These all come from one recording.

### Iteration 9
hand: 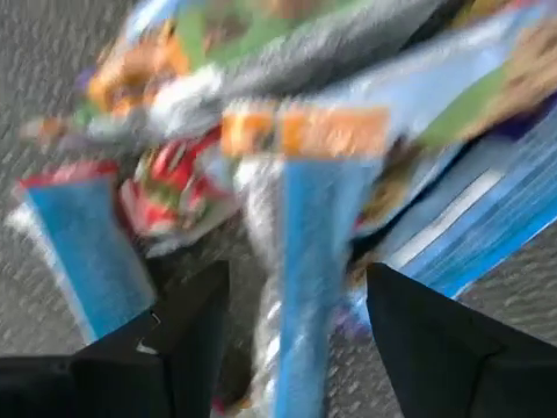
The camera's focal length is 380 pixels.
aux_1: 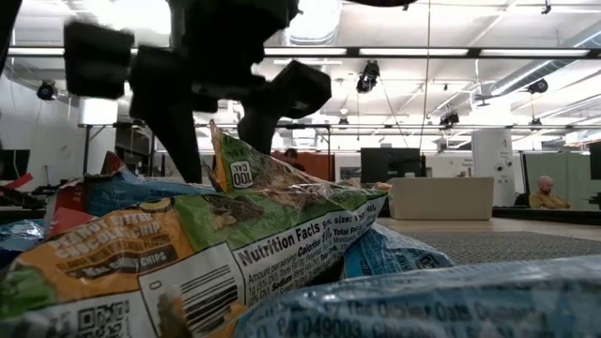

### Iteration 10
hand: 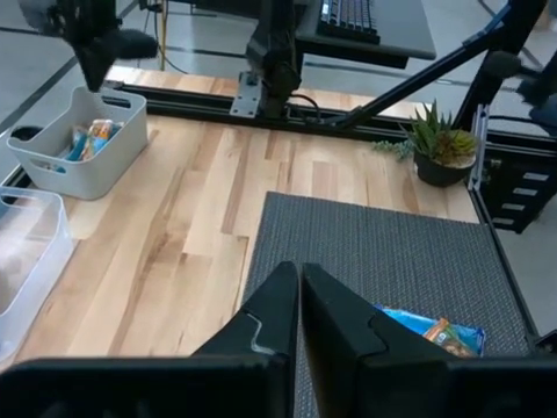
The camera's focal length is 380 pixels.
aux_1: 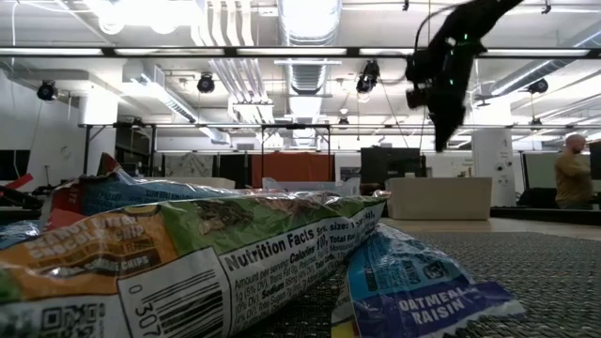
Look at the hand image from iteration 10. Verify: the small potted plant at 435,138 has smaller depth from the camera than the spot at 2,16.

yes

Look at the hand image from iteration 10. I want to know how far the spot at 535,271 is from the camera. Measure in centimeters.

I'd estimate 162.2 cm.

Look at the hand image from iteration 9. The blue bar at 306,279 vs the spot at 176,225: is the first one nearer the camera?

yes

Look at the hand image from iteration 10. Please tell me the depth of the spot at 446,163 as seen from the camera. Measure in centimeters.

The depth is 62.8 cm.

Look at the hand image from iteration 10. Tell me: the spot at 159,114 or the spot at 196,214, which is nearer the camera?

The spot at 196,214 is closer.

